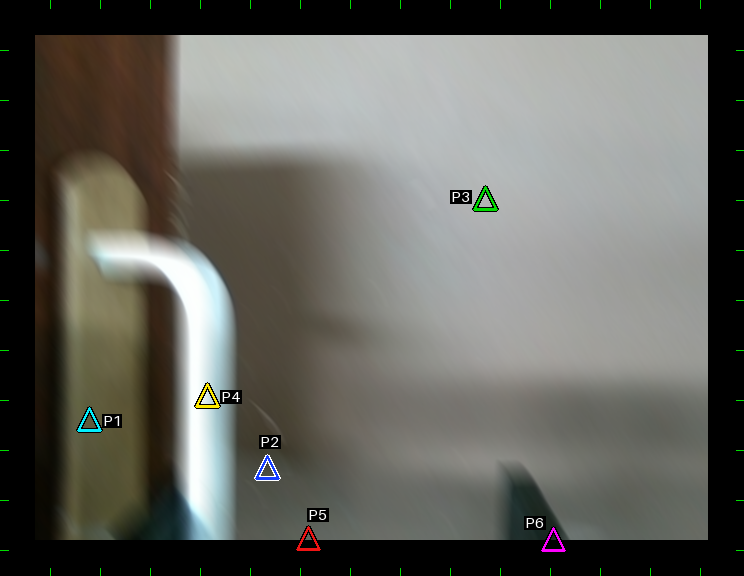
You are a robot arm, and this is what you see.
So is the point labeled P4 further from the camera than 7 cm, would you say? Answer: yes
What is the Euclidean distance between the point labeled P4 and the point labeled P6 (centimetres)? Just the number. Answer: 9.0
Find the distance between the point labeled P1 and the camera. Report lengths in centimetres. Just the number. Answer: 14.1
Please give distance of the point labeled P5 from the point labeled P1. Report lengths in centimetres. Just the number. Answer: 18.1
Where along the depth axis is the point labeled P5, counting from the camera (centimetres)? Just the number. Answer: 28.2
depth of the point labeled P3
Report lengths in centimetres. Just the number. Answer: 25.9
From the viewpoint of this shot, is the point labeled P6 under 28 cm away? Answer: yes
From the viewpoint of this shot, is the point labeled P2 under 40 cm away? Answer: yes
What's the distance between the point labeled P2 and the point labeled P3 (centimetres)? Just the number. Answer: 19.1
